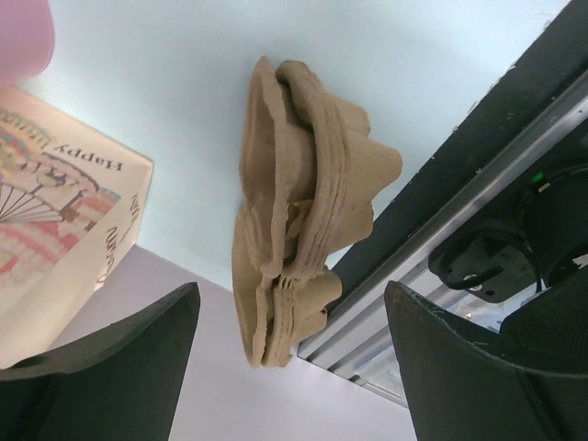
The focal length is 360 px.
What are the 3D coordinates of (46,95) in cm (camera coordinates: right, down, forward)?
(-18.6, -9.5, 26.4)

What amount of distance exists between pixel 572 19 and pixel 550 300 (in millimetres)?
142

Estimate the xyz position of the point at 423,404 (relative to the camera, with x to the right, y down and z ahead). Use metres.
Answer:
(0.038, 0.055, 0.108)

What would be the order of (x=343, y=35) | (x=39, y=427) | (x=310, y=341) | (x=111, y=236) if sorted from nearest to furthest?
1. (x=39, y=427)
2. (x=343, y=35)
3. (x=111, y=236)
4. (x=310, y=341)

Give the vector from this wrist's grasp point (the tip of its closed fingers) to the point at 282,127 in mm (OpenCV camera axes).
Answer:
(-5, -60, 10)

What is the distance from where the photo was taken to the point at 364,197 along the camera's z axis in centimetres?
18.3

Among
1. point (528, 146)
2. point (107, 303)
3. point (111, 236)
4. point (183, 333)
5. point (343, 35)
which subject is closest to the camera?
point (183, 333)

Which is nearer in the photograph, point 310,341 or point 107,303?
point 107,303

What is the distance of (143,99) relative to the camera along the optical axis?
0.249 m

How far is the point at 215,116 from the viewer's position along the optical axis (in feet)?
0.802

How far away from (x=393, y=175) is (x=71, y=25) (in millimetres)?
222

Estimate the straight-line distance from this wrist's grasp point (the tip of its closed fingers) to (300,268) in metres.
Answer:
0.035

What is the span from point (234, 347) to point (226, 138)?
0.244 m

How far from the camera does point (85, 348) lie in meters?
0.069

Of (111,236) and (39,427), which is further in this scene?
(111,236)

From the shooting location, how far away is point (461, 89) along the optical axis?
7.84 inches

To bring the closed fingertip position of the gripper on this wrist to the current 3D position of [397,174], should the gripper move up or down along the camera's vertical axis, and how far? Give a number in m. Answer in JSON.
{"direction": "up", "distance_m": 0.043}

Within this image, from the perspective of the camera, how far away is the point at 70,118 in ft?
0.888

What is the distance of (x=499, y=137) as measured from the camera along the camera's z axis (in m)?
0.229

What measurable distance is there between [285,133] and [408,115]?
3.75 inches

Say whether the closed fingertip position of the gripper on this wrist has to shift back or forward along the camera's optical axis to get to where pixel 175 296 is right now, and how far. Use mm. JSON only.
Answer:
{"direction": "back", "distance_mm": 28}

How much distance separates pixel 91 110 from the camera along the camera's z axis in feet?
0.867

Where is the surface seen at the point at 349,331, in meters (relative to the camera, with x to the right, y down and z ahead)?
(0.054, 0.111, 0.368)

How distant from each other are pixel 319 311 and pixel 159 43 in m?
0.208

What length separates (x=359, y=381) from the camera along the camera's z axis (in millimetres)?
429

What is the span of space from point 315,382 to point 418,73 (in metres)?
0.346

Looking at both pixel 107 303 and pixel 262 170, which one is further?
pixel 107 303
